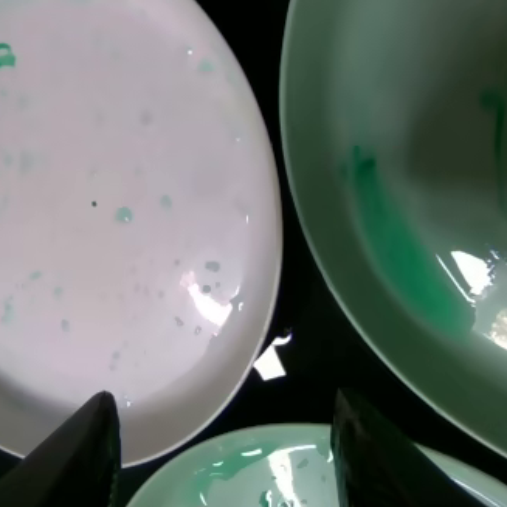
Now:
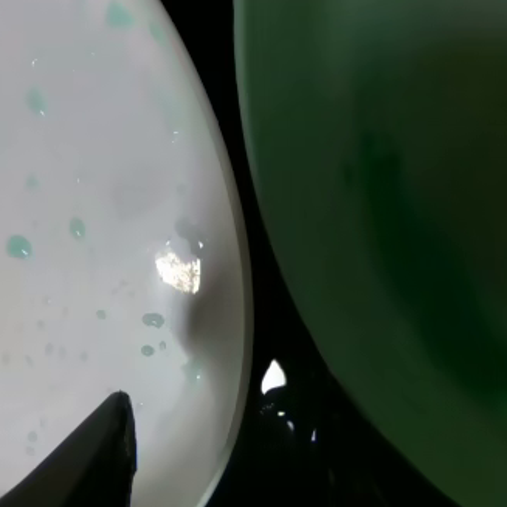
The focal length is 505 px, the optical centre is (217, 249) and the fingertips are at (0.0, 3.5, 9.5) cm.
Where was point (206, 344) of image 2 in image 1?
[247, 284]
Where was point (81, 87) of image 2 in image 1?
[182, 115]
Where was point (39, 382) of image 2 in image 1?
[130, 313]
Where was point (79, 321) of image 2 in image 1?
[161, 268]
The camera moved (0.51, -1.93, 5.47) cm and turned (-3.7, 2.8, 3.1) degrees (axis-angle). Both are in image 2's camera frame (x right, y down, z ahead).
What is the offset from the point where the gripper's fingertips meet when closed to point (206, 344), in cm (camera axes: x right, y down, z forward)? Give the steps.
In image 1: (247, 284)
Lens distortion: small
Without the rotation = (247, 284) rotated by (3.7, -2.8, -3.1) degrees = (223, 250)
Disparity in y = 250 − 344 = -94 px
Pixels from centre = 250 − 249 = 1 px
Depth = (focal length × move down − pixels from centre × move ahead) ÷ disparity = (505 × (-1.93) − 1 × 5.47) ÷ (-94) = (-974.65 − 5.47) ÷ (-94) = -980.12 ÷ (-94) = 10.4 cm
Right of the camera = (x − centre x) × depth ÷ focal length = (206 − 217) × 10.4 ÷ 505 = -0.2 cm
Down from the camera = (y − centre y) × depth ÷ focal length = (344 − 249) × 10.4 ÷ 505 = 2.0 cm
From the fingertips = (right, down, depth) − fingertips = (-0.2, 2.0, 10.4) − (0.0, 3.5, 9.5) = (-0.2, -1.5, 0.9) cm
Between the fingers? maybe
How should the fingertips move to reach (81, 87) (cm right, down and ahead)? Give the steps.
In image 1: (182, 115)
Lens distortion: small
Without the rotation = (182, 115) rotated by (3.7, -2.8, -3.1) degrees = (148, 82)
Disparity in x = 148 − 81 = 67 px
Pixels from centre = 148 − 217 = -69 px
Depth = (focal length × move right − pixels from centre × move ahead) ÷ disparity = (505 × 0.51 − (-69) × 5.47) ÷ 67 = (257.55 − (-377.43)) ÷ 67 = 634.98 ÷ 67 = 9.5 cm
Right of the camera = (x − centre x) × depth ÷ focal length = (81 − 217) × 9.5 ÷ 505 = -2.6 cm
Down from the camera = (y − centre y) × depth ÷ focal length = (87 − 249) × 9.5 ÷ 505 = -3.0 cm
From the fingertips = (right, down, depth) − fingertips = (-2.6, -3.0, 9.5) − (0.0, 3.5, 9.5) = (-2.6, -6.5, 0.0) cm
Between the fingers? no
